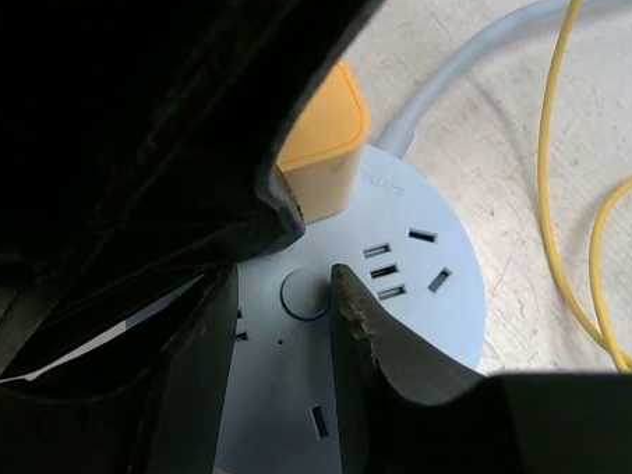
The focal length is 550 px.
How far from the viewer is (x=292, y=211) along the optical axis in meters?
0.122

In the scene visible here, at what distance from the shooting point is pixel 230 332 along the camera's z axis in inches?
5.48

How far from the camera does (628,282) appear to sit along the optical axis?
0.180 metres

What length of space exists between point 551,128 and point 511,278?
5.8 cm

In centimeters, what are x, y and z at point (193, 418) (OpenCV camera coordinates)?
(-2.1, 3.2, 9.5)

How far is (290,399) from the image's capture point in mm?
138

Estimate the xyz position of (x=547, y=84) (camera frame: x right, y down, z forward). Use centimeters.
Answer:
(8.4, -5.6, 19.7)

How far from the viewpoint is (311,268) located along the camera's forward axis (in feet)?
0.487

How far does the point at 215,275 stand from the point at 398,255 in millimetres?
51

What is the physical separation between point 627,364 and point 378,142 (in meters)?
0.104

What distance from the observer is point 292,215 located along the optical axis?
0.405 ft

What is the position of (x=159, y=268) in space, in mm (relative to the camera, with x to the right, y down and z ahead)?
(-30, 6, 106)

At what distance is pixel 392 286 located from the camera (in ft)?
0.486

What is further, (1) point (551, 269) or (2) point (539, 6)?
(2) point (539, 6)

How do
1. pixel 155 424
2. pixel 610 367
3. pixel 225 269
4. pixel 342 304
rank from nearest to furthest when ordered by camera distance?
pixel 155 424 < pixel 342 304 < pixel 225 269 < pixel 610 367

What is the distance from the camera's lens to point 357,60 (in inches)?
7.80

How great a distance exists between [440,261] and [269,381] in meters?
0.056

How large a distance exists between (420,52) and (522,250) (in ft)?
0.265

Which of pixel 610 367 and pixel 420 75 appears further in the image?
pixel 420 75

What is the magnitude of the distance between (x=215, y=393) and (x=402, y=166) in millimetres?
83

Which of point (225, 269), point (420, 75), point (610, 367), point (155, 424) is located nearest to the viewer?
point (155, 424)

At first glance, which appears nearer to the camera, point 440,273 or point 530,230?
point 440,273

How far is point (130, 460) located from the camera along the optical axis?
0.208 ft
